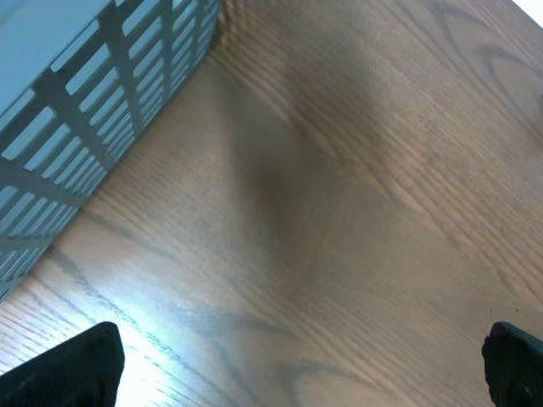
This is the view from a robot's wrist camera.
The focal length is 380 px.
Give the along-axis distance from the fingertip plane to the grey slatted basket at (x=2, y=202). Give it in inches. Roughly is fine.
4 in
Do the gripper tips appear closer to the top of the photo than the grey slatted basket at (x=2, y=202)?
No
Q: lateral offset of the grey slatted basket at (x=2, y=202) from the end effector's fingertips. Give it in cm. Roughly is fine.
Left 14 cm
